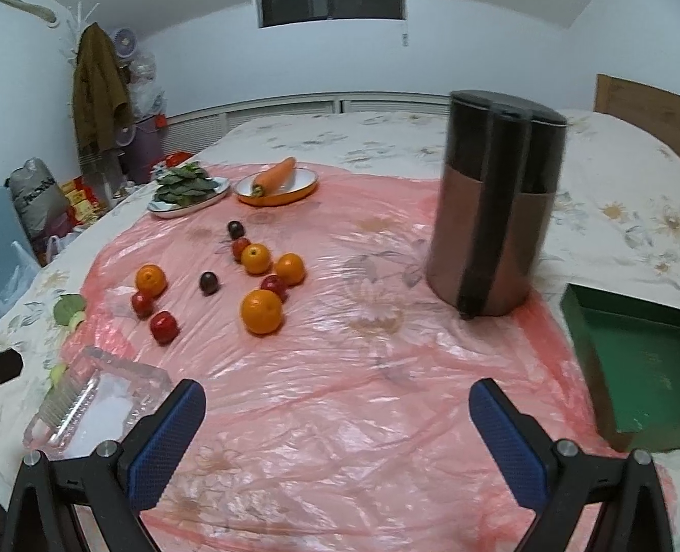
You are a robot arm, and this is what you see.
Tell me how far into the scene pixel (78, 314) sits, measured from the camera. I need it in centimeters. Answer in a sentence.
Pixel (78, 314) is at a depth of 32.8 cm.

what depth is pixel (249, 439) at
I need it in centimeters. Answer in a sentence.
Pixel (249, 439) lies at roughly 20.4 cm from the camera.

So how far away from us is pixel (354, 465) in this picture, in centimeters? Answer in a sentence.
Pixel (354, 465) lies at roughly 18.5 cm from the camera.

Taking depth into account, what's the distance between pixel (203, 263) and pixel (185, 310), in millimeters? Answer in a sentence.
Pixel (203, 263) and pixel (185, 310) are 92 mm apart.

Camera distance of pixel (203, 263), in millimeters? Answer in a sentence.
From the viewpoint of this photo, pixel (203, 263) is 415 mm away.

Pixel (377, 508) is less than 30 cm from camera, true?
yes

